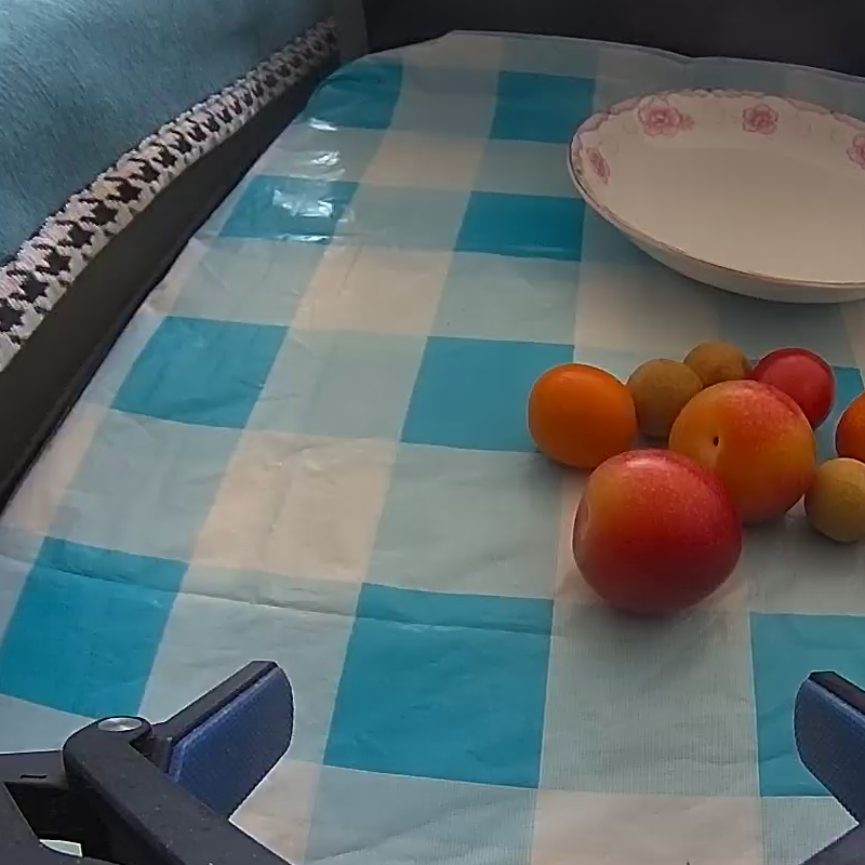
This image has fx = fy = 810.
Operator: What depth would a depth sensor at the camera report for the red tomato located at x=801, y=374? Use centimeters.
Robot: Looks like 26.4 cm.
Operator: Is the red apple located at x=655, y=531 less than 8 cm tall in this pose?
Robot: yes
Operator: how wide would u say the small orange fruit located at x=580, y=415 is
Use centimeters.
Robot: 3.3 cm, roughly.
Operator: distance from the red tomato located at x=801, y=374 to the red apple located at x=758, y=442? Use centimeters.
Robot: About 5.2 cm, straight-line.
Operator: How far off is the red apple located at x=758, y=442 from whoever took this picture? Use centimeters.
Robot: The red apple located at x=758, y=442 sits about 22.6 cm away.
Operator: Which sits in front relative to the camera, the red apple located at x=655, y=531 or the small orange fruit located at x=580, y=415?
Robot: The red apple, I think.
